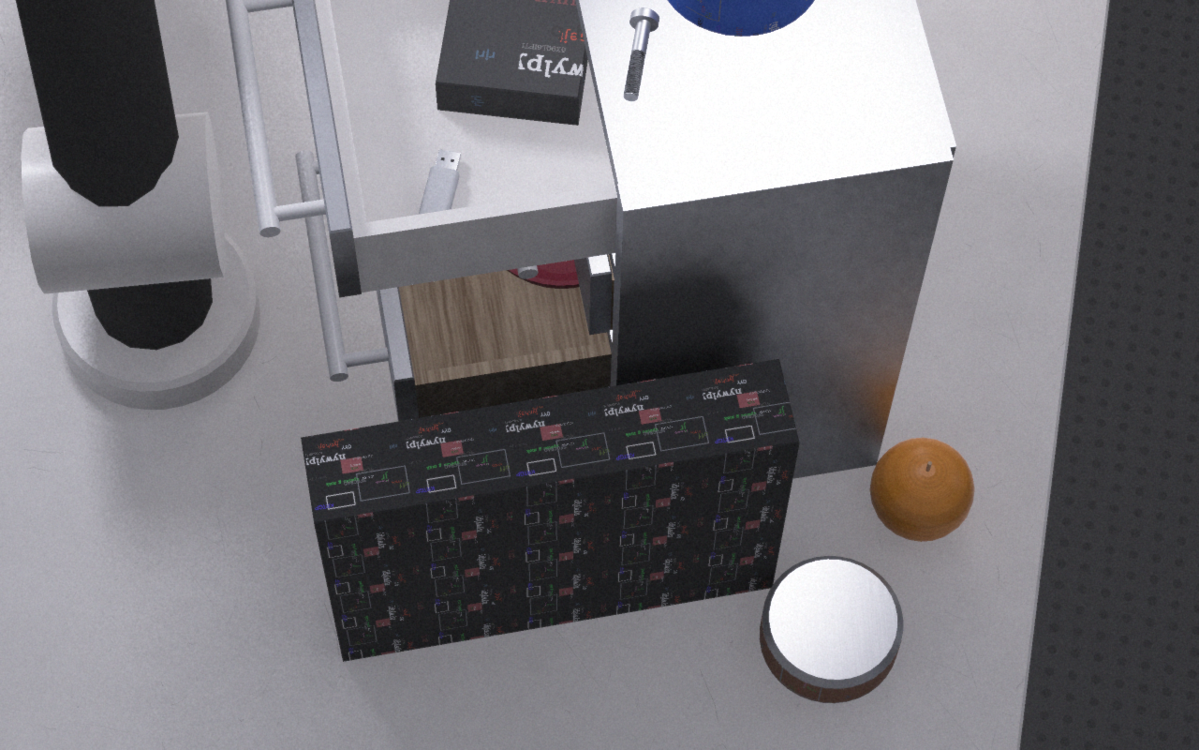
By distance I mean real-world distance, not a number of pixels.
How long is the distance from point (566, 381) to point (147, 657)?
313 mm

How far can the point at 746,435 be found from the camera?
4.878 ft

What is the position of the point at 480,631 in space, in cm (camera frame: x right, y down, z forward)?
(-7.2, 15.5, 165.1)

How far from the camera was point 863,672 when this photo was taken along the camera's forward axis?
1.618 m

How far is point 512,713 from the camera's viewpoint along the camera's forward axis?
1641mm

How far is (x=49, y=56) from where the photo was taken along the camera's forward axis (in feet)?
4.897

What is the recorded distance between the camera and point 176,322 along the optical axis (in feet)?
5.527

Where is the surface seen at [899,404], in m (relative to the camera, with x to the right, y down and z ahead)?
(0.191, 0.019, 1.735)

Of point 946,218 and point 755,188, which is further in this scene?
point 946,218

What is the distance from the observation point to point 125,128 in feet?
5.020

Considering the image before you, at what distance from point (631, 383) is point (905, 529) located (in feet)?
0.817

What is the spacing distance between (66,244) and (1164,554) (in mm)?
1326

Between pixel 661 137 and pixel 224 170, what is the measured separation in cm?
50.7

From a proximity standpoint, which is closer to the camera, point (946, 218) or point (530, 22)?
point (530, 22)

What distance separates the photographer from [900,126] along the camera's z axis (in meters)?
1.388

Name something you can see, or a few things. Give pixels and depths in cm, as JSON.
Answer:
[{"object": "box", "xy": [553, 508], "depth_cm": 150.3}, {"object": "bolt", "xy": [636, 65], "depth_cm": 138.9}]

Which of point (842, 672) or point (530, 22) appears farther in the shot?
point (842, 672)

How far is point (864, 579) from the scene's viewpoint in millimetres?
1644
